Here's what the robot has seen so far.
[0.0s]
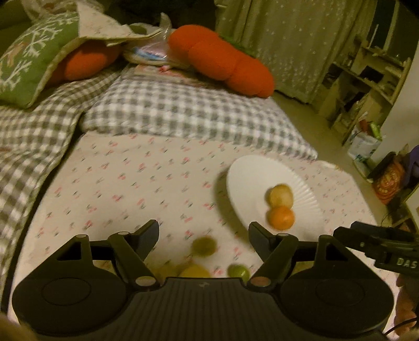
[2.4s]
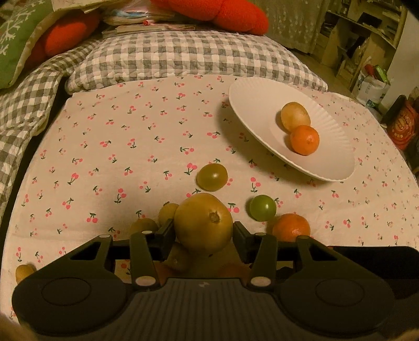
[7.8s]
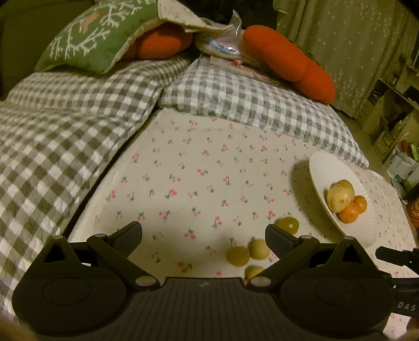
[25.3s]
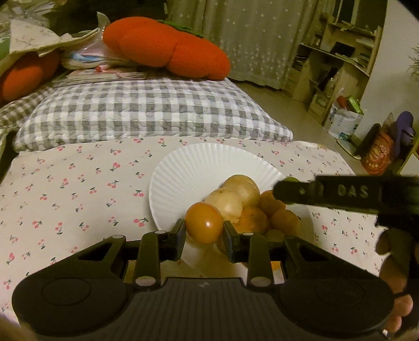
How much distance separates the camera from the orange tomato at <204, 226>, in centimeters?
The distance between the lens and the orange tomato at <204, 226> is 13.7 cm.
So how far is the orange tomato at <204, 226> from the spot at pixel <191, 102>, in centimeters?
Measured point to point, the orange tomato at <204, 226> and the spot at pixel <191, 102> are 27.6 cm apart.
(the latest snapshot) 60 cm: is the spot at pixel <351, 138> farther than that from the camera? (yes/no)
yes
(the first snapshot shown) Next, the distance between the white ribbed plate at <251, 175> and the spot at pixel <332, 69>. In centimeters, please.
The white ribbed plate at <251, 175> and the spot at pixel <332, 69> are 233.4 cm apart.
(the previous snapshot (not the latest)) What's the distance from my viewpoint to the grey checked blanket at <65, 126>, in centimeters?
The distance between the lens and the grey checked blanket at <65, 126> is 24.1 cm.
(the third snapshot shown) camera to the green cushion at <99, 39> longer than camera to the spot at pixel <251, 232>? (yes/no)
yes
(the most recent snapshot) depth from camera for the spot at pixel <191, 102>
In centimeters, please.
Seen from the camera, the spot at pixel <191, 102> lies at a depth of 34.8 cm.
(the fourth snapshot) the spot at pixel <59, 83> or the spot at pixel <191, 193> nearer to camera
Of the spot at pixel <191, 193> and the spot at pixel <59, 83>, the one nearer the lens is the spot at pixel <191, 193>.
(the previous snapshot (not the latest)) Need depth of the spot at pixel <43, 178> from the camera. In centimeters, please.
The distance between the camera and the spot at pixel <43, 178> comes out to 18.3 cm.
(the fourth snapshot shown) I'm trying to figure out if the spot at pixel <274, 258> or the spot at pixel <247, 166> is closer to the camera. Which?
Comparing how far the spot at pixel <274, 258> and the spot at pixel <247, 166> are from the camera, the nearer is the spot at pixel <274, 258>.
